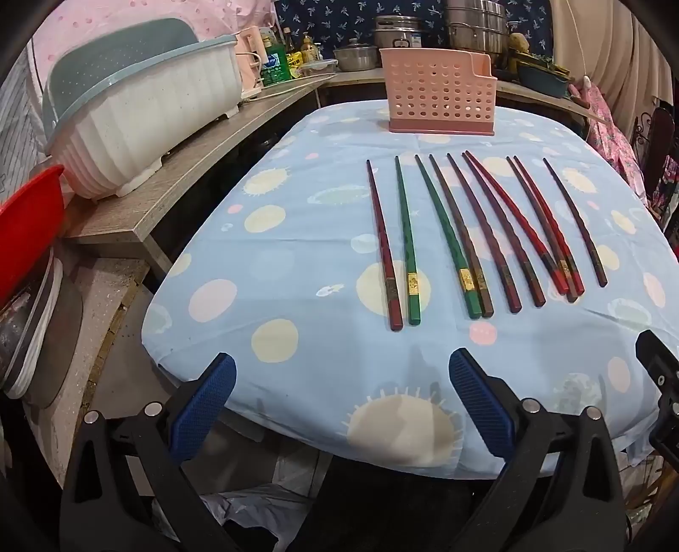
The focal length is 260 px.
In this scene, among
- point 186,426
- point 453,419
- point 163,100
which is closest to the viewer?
point 186,426

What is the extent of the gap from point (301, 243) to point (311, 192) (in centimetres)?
8.5

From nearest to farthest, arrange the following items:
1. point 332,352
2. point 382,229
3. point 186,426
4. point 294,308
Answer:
point 186,426, point 332,352, point 294,308, point 382,229

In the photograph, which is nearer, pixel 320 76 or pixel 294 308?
pixel 294 308

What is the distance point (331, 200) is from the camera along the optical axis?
270 millimetres

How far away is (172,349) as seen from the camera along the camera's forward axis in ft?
0.591

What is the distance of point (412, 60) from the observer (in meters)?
0.276

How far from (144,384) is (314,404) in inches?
11.93

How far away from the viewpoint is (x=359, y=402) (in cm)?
13.9

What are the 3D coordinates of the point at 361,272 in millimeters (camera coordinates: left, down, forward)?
(-16, -2, 200)

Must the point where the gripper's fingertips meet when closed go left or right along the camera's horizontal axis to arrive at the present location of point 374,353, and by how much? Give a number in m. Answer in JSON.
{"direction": "right", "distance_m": 0.021}

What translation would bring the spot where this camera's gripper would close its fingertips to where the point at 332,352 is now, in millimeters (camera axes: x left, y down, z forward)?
(5, 14, 31)

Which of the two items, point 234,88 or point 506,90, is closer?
point 234,88

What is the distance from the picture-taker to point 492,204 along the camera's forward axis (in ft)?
0.741

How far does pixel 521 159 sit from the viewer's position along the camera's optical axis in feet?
0.917

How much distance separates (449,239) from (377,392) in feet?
0.447

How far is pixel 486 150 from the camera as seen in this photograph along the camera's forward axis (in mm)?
301

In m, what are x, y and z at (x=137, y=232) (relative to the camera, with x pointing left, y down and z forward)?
(0.206, -0.044, 0.204)

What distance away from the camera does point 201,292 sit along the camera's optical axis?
216 millimetres

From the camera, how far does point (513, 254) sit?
183mm

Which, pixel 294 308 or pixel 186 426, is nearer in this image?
pixel 186 426

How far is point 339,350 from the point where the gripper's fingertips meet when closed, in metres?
0.034

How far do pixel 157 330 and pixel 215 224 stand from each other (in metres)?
0.145

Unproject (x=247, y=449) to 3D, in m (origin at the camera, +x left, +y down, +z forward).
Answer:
(0.235, 0.440, 0.523)

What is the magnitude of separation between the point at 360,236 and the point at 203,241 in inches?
7.02

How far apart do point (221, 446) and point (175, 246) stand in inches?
19.67

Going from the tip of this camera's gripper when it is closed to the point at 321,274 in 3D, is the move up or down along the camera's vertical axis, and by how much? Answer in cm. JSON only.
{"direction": "up", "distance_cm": 3.6}
